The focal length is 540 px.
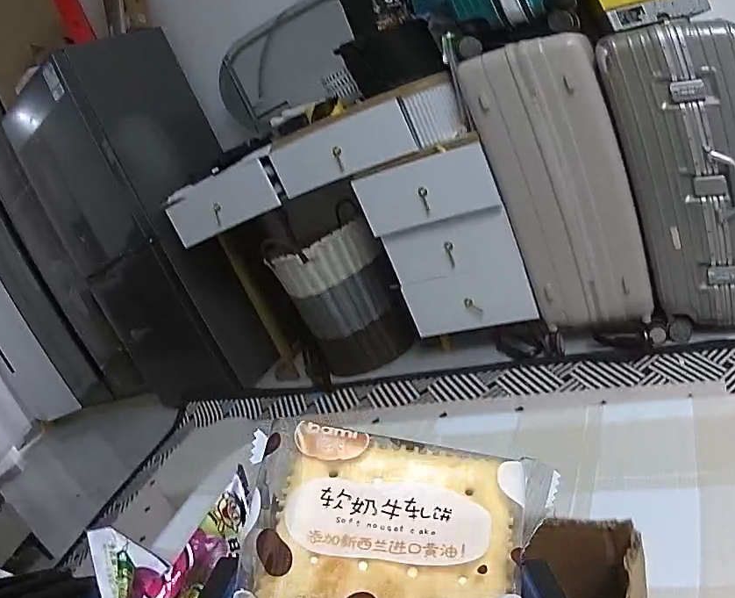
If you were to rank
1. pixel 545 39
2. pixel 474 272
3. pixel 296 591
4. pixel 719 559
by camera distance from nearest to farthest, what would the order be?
pixel 296 591 < pixel 719 559 < pixel 545 39 < pixel 474 272

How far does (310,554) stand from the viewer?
104 mm

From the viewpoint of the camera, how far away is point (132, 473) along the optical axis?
1.997 metres

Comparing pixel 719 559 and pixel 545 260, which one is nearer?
pixel 719 559

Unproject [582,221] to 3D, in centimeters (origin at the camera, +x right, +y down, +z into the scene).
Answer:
(54.1, -21.9, 130.4)

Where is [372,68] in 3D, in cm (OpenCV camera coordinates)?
(0.9, -65.6, 142.1)

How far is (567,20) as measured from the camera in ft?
3.785

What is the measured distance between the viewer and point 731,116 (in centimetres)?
100.4

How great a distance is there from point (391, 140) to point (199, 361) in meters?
1.260

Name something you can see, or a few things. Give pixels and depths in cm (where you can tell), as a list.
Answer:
- clear-wrapped nougat cracker pack (384, 551)
- cardboard box (603, 577): 18.8 cm

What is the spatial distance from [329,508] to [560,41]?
1.297m

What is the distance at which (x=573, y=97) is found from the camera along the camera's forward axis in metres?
1.169

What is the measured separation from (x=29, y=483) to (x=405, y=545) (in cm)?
324.9

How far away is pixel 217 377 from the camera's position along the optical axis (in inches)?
85.52

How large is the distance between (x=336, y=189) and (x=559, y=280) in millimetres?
753

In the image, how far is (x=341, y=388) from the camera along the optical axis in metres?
1.830

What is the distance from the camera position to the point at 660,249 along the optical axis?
123.8 centimetres

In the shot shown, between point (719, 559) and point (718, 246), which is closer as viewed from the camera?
point (719, 559)
